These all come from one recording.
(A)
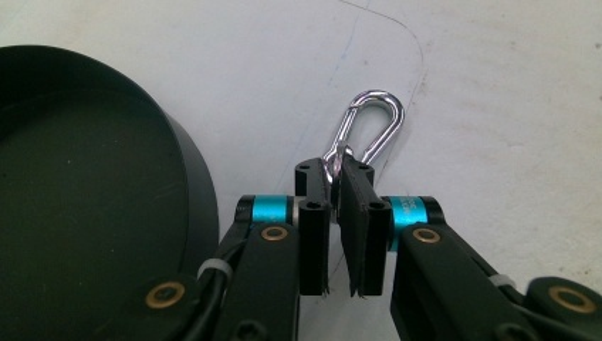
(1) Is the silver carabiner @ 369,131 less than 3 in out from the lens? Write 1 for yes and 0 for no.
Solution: 0
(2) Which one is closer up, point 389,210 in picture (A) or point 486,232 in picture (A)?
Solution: point 389,210 in picture (A)
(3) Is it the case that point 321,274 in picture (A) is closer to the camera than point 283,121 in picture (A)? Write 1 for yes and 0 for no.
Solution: 1
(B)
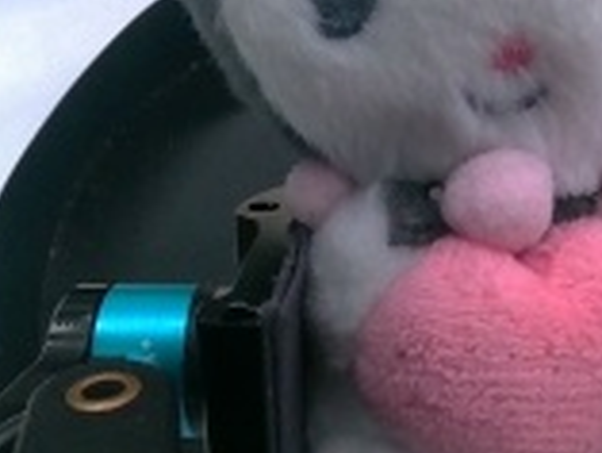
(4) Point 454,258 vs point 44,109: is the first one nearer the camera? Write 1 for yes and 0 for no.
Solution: 1
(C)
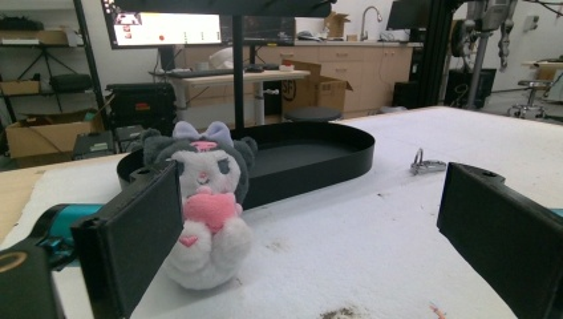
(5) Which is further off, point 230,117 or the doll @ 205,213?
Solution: point 230,117
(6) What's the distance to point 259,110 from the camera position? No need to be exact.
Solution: 80 in
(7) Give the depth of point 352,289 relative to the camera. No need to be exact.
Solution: 7 in
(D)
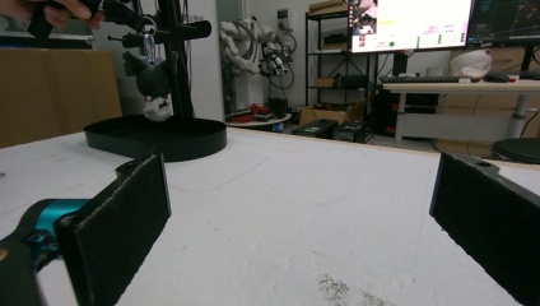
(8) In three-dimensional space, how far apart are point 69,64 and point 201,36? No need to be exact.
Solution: 40 in
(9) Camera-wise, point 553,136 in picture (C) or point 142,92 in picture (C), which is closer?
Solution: point 553,136 in picture (C)
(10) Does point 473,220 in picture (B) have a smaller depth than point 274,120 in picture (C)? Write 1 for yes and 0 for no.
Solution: 1
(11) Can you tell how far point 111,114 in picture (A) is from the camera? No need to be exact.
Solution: 6 in
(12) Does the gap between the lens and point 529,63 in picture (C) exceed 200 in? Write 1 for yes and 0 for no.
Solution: 0
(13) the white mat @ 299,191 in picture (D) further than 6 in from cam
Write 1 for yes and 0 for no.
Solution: 1
